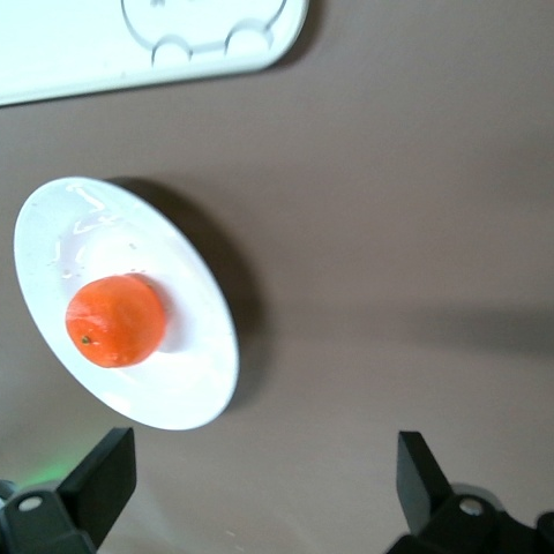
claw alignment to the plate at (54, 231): left: 0.182 meters; up: 0.075 meters
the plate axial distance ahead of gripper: 0.201 meters
